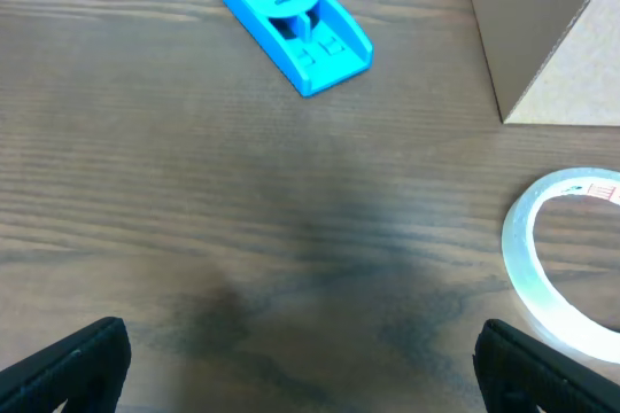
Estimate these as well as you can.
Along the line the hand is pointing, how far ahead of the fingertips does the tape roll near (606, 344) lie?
About 4.3 cm.
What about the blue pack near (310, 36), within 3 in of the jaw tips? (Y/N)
N
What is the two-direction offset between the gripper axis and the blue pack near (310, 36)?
You'd move 0.8 cm right and 6.6 cm up.
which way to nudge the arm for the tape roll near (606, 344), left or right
I'm going with right.
